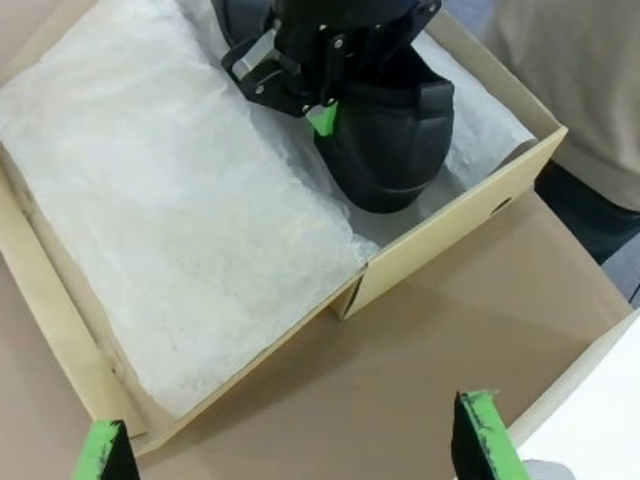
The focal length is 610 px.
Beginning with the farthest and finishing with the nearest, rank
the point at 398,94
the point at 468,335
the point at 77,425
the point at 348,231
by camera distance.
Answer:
the point at 468,335 > the point at 77,425 > the point at 348,231 > the point at 398,94

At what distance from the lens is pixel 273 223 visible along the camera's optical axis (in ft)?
1.306

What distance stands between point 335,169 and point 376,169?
4.3cm

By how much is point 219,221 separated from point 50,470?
9.14 inches

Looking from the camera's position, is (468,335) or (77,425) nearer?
(77,425)

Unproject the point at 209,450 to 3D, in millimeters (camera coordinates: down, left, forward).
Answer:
(157, 82, 429)

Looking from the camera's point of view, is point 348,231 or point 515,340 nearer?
point 348,231

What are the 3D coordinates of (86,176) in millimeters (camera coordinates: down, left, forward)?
(-52, 190, 465)

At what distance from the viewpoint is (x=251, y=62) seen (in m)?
0.278

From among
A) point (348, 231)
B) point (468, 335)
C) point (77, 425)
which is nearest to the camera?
point (348, 231)

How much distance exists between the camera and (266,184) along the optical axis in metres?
0.403

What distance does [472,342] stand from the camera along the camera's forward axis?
0.487m

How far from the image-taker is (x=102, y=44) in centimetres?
47.0

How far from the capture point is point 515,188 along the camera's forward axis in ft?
1.614

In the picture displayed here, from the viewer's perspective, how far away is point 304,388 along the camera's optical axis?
0.457m

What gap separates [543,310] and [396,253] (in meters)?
0.185

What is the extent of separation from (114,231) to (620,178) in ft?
1.733

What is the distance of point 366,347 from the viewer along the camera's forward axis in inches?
18.73

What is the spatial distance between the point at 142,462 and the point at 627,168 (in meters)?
0.554

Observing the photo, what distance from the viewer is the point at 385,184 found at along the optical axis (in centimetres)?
36.0

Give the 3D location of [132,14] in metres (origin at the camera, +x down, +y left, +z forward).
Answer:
(-0.188, 0.154, 0.462)

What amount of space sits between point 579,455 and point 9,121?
1.694ft

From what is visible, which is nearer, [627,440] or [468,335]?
[627,440]
